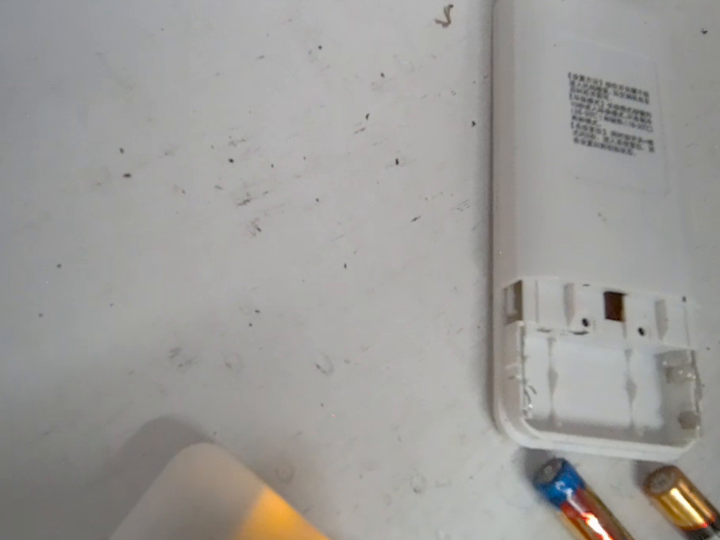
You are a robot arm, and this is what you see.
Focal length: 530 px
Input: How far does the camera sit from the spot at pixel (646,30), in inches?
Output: About 6.4 in.
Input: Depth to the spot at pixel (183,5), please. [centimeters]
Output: 14.0 cm, roughly.
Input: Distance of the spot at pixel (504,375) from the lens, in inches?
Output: Roughly 5.2 in from the viewpoint.
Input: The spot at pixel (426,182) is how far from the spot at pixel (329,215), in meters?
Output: ~0.029 m
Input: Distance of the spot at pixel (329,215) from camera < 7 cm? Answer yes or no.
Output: No.
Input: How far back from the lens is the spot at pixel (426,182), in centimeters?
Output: The depth is 14.5 cm.
